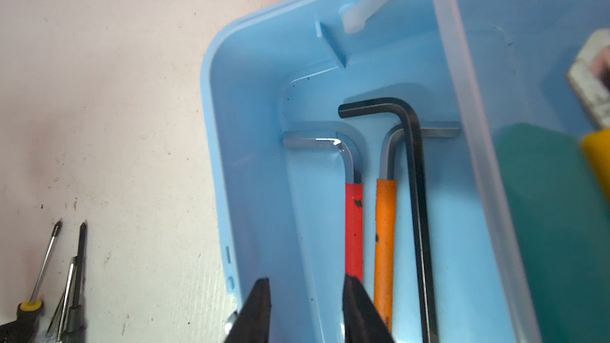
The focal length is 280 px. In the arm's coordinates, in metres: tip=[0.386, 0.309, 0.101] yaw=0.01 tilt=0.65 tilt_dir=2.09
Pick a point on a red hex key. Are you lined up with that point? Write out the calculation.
Red hex key: pixel (353, 222)
Spot straight below the gripper: (345, 234)
Offset right in the picture ~ 0.005 m
Offset up in the picture ~ 0.007 m
Picture right, in the arm's axes = (cos(yaw), sin(yaw)) = (cos(0.01), sin(0.01)) = (1.000, 0.010)
Picture up, in the arm's axes = (-sin(yaw), cos(yaw)) = (-0.010, 1.000)
Move = offset right * picture right + offset up * picture up = 0.005 * (1.000, 0.010) + 0.007 * (-0.010, 1.000) = (0.005, 0.007) m
Goal = tip + move = (0.386, 0.309) + (0.005, 0.007) = (0.391, 0.316) m
Length of the move = sqrt(0.005**2 + 0.007**2) = 0.009 m
Lined up (within 0.02 m)? 0.009 < 0.02, so yes
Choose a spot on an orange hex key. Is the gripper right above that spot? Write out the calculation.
Orange hex key: pixel (385, 231)
Spot straight below the gripper: (345, 234)
Offset right in the picture ~ 0.024 m
Offset up in the picture ~ 0.004 m
Picture right, in the arm's axes = (cos(yaw), sin(yaw)) = (cos(0.01), sin(0.01)) = (1.000, 0.010)
Picture up, in the arm's axes = (-sin(yaw), cos(yaw)) = (-0.010, 1.000)
Move = offset right * picture right + offset up * picture up = 0.024 * (1.000, 0.010) + 0.004 * (-0.010, 1.000) = (0.024, 0.004) m
Goal = tip + move = (0.386, 0.309) + (0.024, 0.004) = (0.410, 0.313) m
Length of the move = sqrt(0.024**2 + 0.004**2) = 0.024 m
Lined up (within 0.02 m)? 0.024 >= 0.02, so no
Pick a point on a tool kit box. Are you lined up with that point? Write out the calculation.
Tool kit box: pixel (221, 144)
Spot straight below the gripper: (345, 234)
Offset right in the picture ~ -0.043 m
Offset up in the picture ~ 0.049 m
Picture right, in the arm's axes = (cos(yaw), sin(yaw)) = (cos(0.01), sin(0.01)) = (1.000, 0.010)
Picture up, in the arm's axes = (-sin(yaw), cos(yaw)) = (-0.010, 1.000)
Move = offset right * picture right + offset up * picture up = -0.043 * (1.000, 0.010) + 0.049 * (-0.010, 1.000) = (-0.043, 0.049) m
Goal = tip + move = (0.386, 0.309) + (-0.043, 0.049) = (0.343, 0.358) m
Length of the move = sqrt((-0.043)**2 + 0.049**2) = 0.065 m
Lined up (within 0.02 m)? 0.065 >= 0.02, so no
